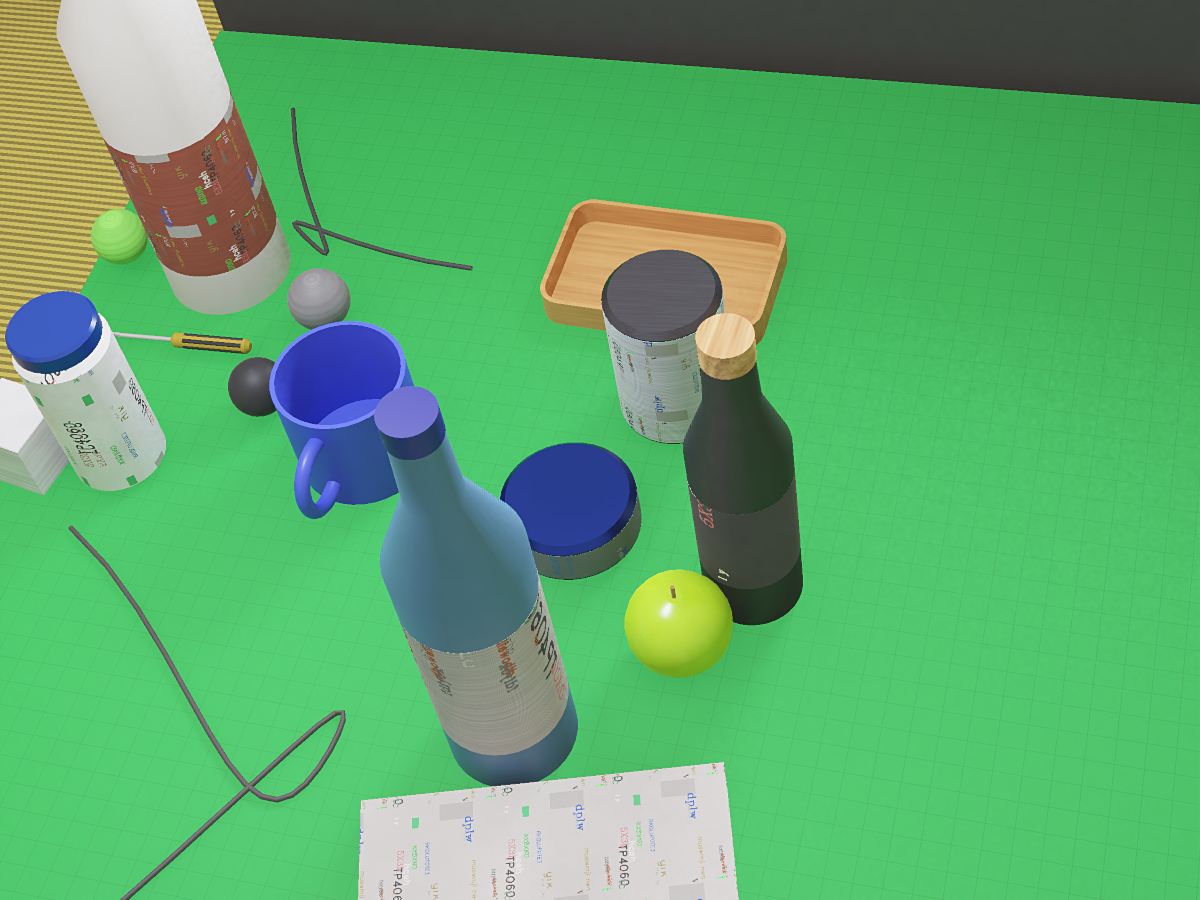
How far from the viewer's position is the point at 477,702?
1000 mm

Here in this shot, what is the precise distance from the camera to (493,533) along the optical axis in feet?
3.038

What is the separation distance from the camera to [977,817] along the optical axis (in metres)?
1.032

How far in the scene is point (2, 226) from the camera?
2305 millimetres

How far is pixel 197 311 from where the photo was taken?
1335mm

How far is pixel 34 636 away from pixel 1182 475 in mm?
716

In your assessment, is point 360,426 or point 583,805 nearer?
point 583,805

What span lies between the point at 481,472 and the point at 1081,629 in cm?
38.6

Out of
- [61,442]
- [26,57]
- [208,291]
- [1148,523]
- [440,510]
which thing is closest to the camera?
[440,510]

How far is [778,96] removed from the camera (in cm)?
139.2

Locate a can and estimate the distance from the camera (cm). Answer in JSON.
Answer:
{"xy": [575, 508], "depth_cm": 114.8}

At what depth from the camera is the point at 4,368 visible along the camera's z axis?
85.13 inches

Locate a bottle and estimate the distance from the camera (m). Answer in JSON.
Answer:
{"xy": [742, 479], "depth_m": 1.010}

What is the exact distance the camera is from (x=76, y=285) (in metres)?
2.228

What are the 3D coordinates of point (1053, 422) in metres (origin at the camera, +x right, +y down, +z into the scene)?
(0.284, -0.017, 1.184)

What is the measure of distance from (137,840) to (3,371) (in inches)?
46.87

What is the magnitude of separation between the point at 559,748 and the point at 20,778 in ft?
1.071

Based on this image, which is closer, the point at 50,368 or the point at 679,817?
the point at 679,817

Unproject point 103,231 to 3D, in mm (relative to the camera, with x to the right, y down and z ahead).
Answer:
(-353, -155, 1344)
